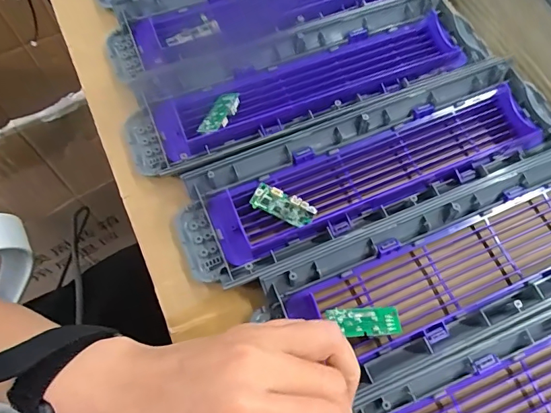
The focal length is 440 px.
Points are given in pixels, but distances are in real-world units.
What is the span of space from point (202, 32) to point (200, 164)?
0.416ft

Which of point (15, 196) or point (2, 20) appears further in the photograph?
point (2, 20)

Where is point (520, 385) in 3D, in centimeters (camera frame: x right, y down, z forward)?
(14.7, 10.7, 26.3)

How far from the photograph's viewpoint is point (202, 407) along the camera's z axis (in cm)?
18.0

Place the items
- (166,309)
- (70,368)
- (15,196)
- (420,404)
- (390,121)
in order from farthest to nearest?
(15,196)
(390,121)
(166,309)
(420,404)
(70,368)

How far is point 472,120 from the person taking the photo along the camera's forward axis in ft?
1.105

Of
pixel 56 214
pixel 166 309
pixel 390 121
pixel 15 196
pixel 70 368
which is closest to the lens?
pixel 70 368

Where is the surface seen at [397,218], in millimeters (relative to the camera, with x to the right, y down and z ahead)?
(80, 8, 287)

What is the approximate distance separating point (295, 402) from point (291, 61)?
0.260 meters

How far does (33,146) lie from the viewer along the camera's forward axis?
2.146 feet

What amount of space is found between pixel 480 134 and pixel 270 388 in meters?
0.255

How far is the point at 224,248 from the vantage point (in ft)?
0.986

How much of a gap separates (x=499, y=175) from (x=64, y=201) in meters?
0.679

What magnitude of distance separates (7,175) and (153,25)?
1.398 feet

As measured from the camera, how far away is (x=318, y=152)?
321 mm

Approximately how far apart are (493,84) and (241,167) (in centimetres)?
21.0

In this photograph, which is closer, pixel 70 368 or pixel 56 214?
pixel 70 368

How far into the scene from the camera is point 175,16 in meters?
0.373

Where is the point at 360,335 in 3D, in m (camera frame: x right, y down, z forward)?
(0.051, 0.078, 0.264)

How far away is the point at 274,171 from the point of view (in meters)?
0.316

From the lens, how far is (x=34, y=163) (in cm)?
67.6

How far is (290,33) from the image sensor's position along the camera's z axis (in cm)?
34.5
